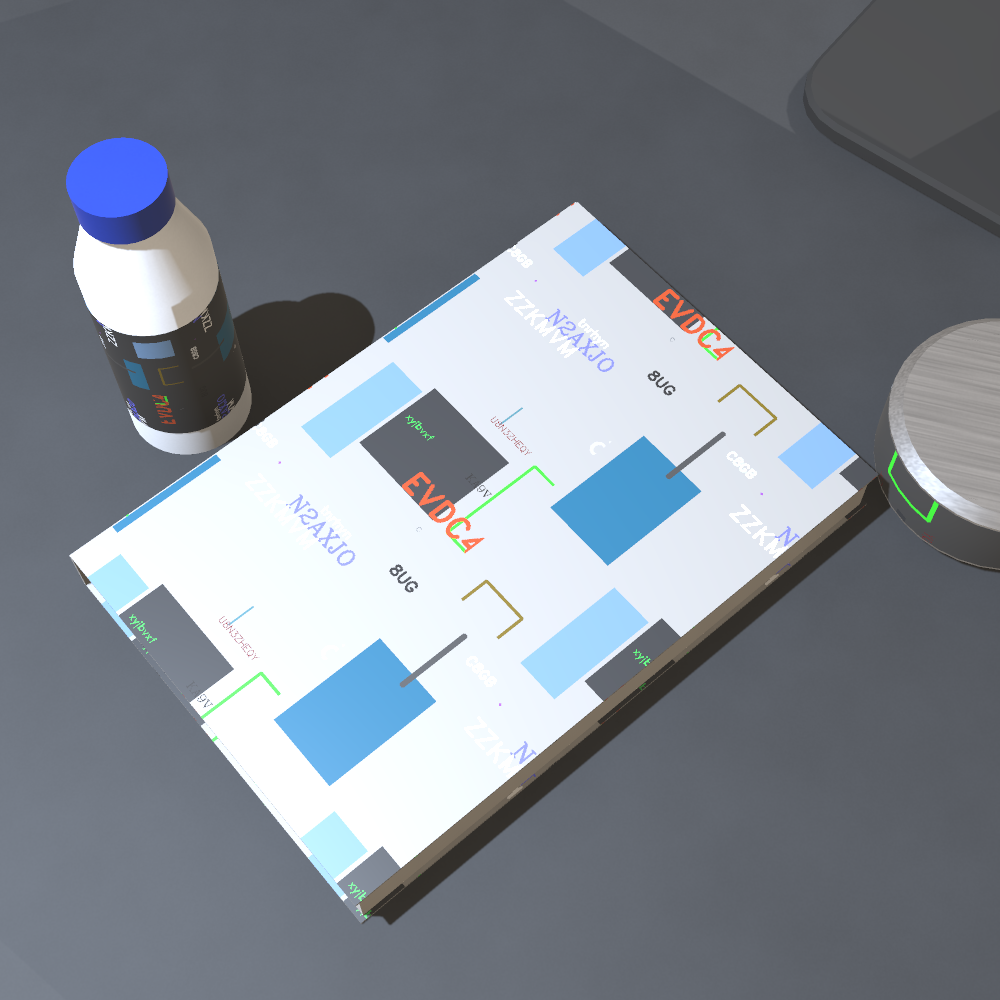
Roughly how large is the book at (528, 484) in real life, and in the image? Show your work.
Actual size ≈ 22.7 cm
Endpoints: (213, 741), (718, 330)
Apparent size = √((718 - 213)² + (741 - 330)²) = 651 px
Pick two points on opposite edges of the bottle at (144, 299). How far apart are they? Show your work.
Actual size ≈ 4.3 cm
Endpoints: (92, 320), (219, 271)
Apparent size = √((219 - 92)² + (320 - 271)²) = 136 px
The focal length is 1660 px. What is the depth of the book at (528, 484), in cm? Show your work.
Distance from the camera = focal length × actual size / apparent size = 1660 × 22.7 / 651 = 57.9 cm
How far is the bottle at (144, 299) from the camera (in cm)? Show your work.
Distance from the camera = focal length × actual size / apparent size = 1660 × 4.3 / 136 = 52.5 cm
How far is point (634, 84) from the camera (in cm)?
67.3
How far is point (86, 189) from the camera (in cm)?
48.9
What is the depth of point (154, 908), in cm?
51.7
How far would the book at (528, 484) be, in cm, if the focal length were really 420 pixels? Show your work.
Distance from the camera = focal length × actual size / apparent size = 420 × 22.7 / 651 = 14.6 cm
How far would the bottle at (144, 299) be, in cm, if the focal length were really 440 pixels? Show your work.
Distance from the camera = focal length × actual size / apparent size = 440 × 4.3 / 136 = 13.9 cm
